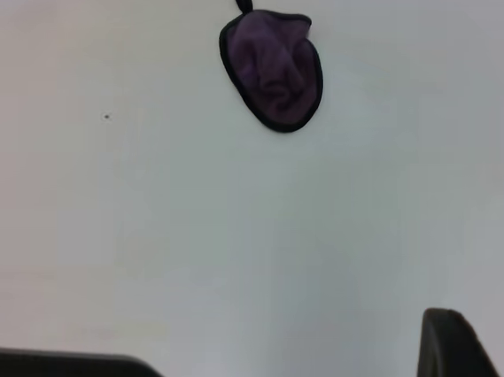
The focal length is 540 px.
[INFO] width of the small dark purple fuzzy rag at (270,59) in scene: 13.2 cm
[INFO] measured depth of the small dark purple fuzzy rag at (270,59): 58.4 cm
